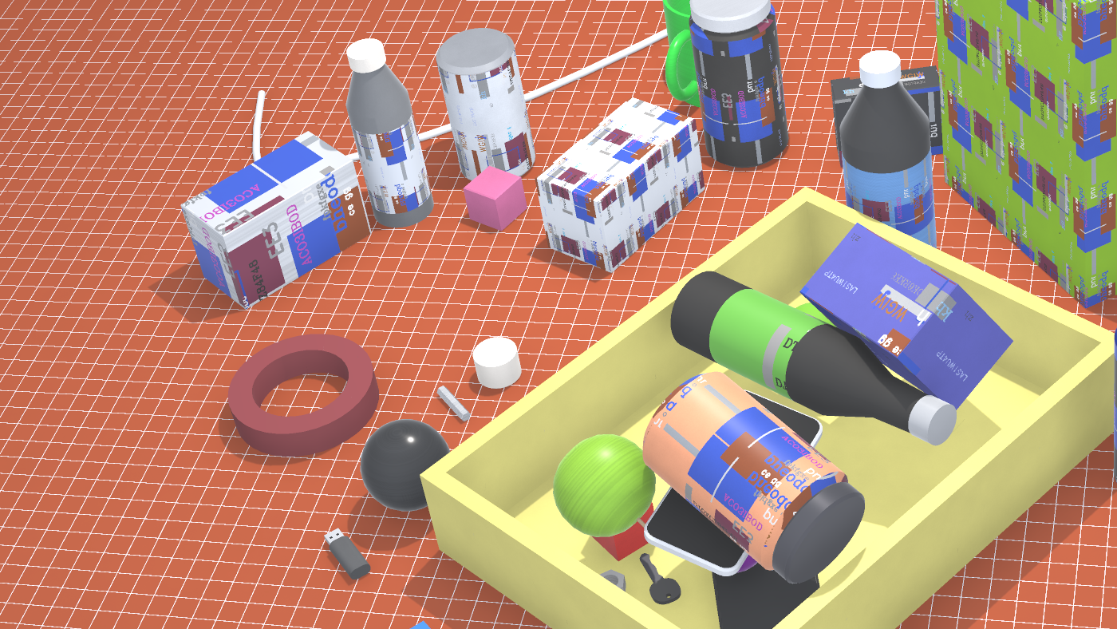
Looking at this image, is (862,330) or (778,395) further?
(778,395)

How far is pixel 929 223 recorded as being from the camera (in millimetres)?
1765

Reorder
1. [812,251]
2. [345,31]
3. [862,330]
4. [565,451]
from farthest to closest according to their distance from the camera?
[345,31] → [812,251] → [565,451] → [862,330]

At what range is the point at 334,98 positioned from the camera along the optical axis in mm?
2113

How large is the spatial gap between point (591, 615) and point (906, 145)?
1.449 feet

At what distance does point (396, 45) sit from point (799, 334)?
695 millimetres

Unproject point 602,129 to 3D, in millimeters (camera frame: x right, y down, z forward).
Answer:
(36, -151, 1886)

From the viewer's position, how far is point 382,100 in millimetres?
1872

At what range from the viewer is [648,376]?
1719 millimetres

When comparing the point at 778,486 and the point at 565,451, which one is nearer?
the point at 778,486

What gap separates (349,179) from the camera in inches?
75.03

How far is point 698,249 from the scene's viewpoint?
6.121 feet

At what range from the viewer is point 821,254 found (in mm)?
1795

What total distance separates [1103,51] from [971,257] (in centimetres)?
25.5

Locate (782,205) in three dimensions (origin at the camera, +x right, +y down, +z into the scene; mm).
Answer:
(172, -84, 1771)

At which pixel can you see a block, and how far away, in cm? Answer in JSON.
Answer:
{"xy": [495, 198], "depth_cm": 190.2}

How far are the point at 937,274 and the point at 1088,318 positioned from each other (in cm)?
22.4

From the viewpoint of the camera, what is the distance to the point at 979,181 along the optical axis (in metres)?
1.82

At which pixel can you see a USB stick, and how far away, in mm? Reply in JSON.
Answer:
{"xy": [347, 554], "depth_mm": 1646}
